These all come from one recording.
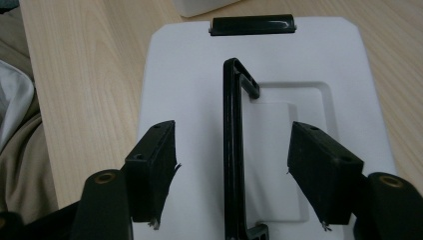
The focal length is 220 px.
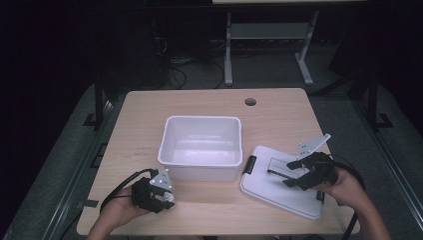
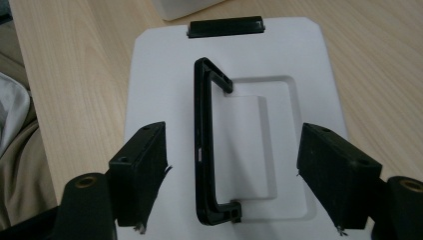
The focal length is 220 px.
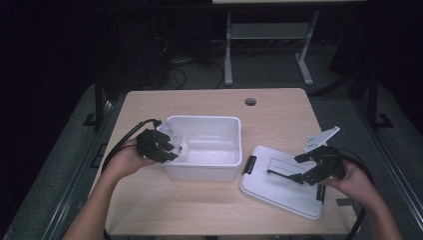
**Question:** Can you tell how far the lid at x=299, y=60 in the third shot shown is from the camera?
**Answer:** 18.4 centimetres.

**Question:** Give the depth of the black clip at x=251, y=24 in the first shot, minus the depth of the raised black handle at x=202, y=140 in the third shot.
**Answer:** 5.3 centimetres.

